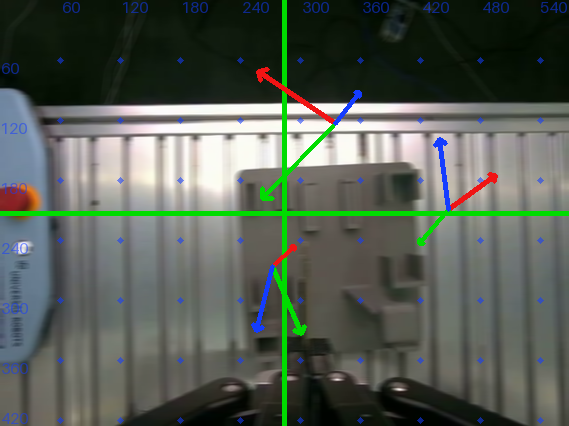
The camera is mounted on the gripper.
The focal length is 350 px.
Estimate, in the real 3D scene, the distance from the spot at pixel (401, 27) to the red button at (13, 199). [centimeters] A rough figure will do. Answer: 132
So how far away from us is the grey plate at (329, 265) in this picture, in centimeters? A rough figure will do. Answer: 41
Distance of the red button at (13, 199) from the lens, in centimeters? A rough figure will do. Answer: 35
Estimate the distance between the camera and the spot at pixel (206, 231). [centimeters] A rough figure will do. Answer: 41
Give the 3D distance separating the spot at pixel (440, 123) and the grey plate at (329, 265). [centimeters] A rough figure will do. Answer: 22
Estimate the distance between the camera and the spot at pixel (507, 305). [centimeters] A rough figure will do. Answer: 42
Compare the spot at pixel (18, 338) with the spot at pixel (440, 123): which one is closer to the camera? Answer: spot at pixel (18, 338)
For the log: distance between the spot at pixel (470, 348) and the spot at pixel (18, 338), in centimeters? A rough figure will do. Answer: 51
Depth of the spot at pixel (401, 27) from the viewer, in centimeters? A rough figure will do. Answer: 125
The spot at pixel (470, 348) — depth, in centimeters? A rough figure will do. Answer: 42
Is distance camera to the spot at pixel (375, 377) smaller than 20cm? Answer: No.
